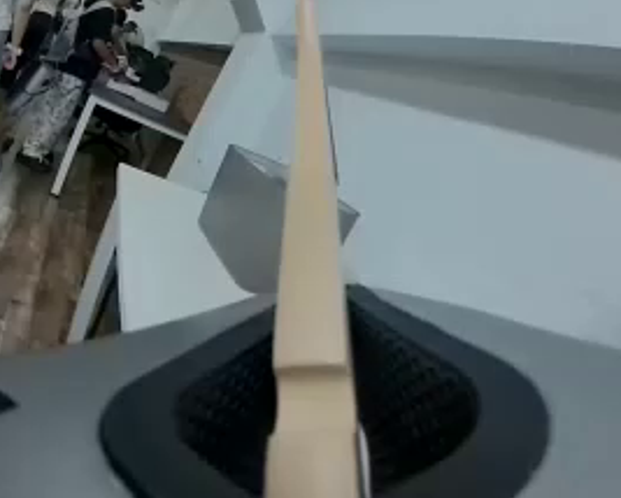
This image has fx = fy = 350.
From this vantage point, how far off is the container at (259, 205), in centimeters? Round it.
74 cm from the camera.
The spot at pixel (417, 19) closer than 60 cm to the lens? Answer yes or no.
No
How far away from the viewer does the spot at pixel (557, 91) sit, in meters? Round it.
It's roughly 0.60 m from the lens.
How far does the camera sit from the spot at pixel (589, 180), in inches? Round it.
Maybe 22 in.
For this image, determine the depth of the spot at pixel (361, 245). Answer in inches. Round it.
I'd say 39 in.
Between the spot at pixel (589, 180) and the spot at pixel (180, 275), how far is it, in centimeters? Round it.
80 cm or so.
